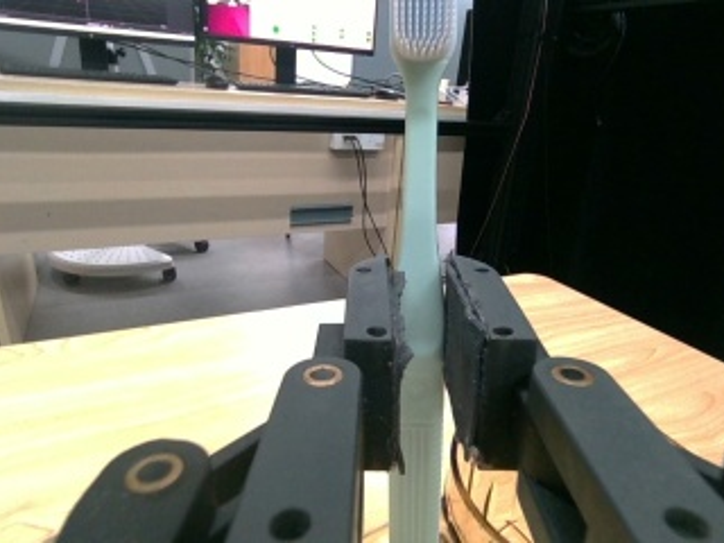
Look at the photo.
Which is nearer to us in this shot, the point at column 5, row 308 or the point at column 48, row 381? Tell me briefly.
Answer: The point at column 48, row 381 sits closer.
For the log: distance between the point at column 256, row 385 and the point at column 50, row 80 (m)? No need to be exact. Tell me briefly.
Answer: About 1.2 m, straight-line.
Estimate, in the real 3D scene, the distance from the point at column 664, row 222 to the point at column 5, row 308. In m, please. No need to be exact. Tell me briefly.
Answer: Roughly 1.7 m.
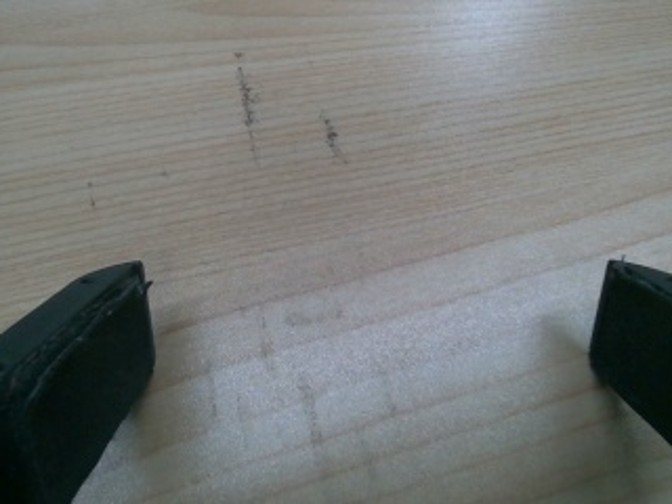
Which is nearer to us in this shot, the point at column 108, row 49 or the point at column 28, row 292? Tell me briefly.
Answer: The point at column 28, row 292 sits closer.
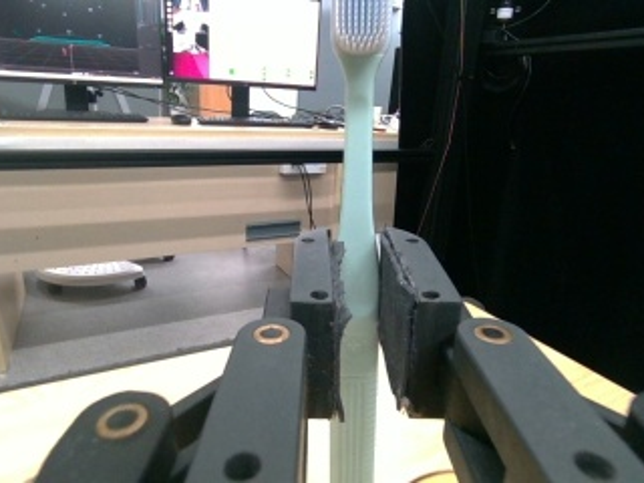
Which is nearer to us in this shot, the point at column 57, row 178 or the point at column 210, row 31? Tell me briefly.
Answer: The point at column 57, row 178 sits closer.
